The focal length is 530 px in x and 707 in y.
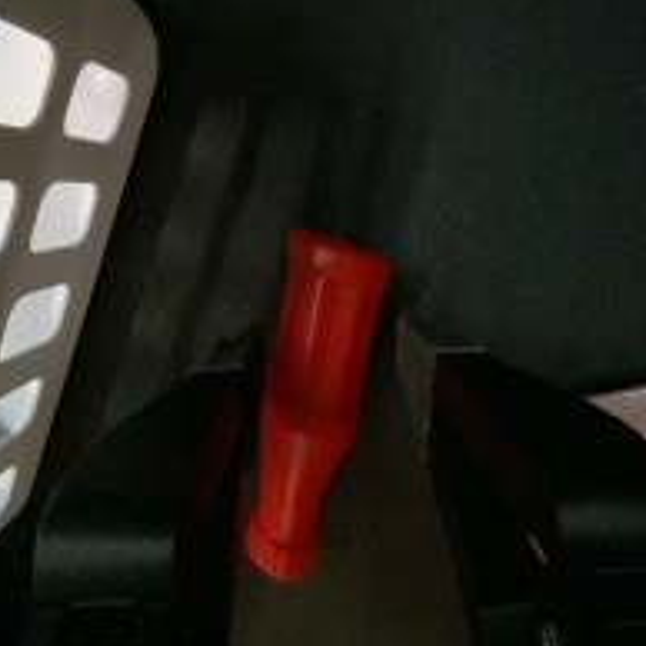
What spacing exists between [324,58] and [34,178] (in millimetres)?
83

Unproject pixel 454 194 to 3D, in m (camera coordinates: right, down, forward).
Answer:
(0.037, -0.027, 0.147)

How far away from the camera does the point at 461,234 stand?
0.147m

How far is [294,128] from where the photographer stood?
0.509 feet

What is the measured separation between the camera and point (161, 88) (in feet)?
0.538

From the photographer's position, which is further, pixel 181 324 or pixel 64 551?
pixel 181 324

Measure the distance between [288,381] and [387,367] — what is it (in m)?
0.037

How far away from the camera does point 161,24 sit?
16.2 cm

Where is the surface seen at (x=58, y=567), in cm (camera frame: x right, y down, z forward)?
(-3.1, 2.1, 6.1)

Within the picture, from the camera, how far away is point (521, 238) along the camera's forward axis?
0.144m

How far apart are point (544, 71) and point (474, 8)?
2.3cm

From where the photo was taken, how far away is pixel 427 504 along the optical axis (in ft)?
0.511

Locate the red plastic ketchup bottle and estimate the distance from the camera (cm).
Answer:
[308, 404], 13.0 cm

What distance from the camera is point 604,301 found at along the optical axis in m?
0.141

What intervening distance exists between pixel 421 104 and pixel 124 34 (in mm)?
82

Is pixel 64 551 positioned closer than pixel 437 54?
Yes

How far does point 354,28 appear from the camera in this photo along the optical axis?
0.489ft
